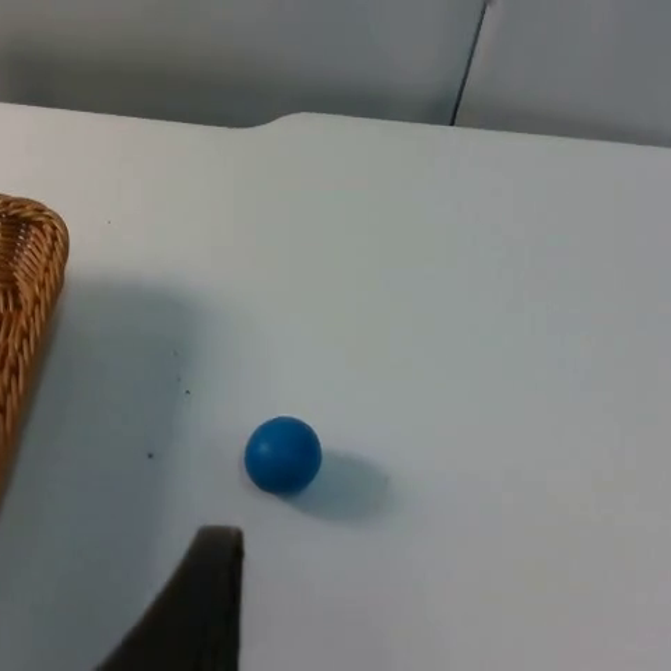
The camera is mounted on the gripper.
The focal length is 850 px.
What's the ball @ (x=283, y=455)'s width? -> 0.042 meters
